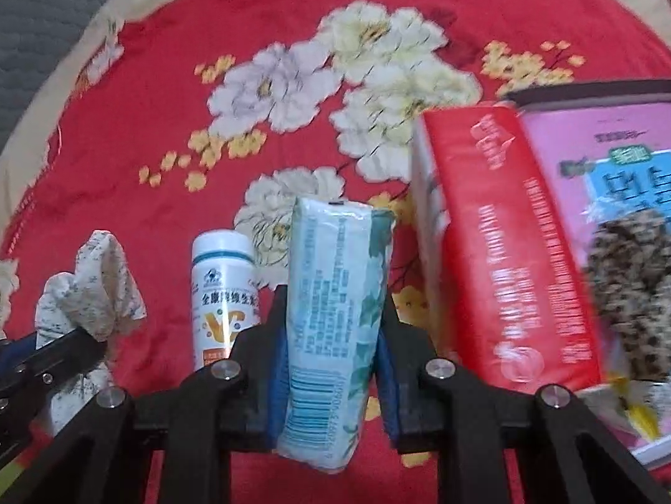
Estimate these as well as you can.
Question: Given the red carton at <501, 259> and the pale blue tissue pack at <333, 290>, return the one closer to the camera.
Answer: The closer one is the pale blue tissue pack.

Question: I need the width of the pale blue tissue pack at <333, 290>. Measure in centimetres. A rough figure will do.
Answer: About 2cm.

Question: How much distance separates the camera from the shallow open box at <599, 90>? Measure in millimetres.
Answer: That's 281mm.

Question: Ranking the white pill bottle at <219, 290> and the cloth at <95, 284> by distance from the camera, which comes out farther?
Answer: I think the white pill bottle.

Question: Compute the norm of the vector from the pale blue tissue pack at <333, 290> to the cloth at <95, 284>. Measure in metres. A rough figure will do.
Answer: Straight line: 0.11m.

